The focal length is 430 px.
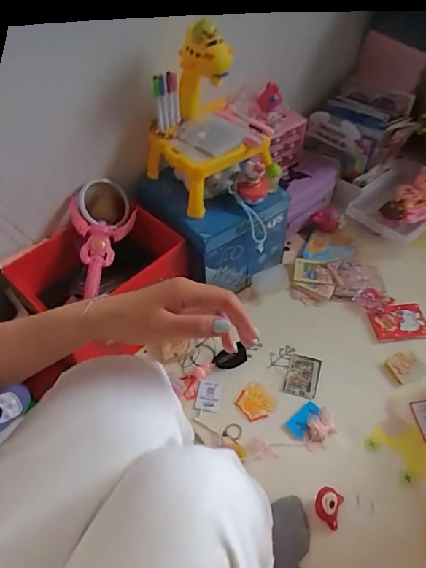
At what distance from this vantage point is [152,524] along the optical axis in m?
0.326

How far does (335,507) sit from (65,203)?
731mm

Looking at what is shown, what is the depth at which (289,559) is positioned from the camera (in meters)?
0.666

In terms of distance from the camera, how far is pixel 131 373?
1.345 ft

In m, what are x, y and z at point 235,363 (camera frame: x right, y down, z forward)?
(0.047, 0.164, 0.885)

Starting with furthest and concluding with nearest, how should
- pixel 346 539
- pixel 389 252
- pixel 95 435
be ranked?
pixel 389 252 > pixel 346 539 > pixel 95 435

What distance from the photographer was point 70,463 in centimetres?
37.4

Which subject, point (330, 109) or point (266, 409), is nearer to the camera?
point (266, 409)

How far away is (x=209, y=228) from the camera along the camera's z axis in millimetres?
850

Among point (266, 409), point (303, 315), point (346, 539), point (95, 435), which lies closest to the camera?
point (95, 435)

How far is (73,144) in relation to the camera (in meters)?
0.857

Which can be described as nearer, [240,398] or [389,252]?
[240,398]

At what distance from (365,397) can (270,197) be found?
0.445 metres

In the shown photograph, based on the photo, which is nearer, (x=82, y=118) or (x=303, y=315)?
(x=82, y=118)

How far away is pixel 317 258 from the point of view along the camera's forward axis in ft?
3.492

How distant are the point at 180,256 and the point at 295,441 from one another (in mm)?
422

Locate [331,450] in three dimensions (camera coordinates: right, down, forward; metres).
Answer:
(0.213, 0.298, 0.776)

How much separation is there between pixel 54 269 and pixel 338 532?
0.700 meters

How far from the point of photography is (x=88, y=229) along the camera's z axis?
85.8 centimetres

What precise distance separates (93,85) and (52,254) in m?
0.336

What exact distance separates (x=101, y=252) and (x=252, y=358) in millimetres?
379

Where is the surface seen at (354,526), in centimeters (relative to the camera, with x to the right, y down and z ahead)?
(23.2, 39.8, 71.2)

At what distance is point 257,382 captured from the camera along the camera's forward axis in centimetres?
87.0
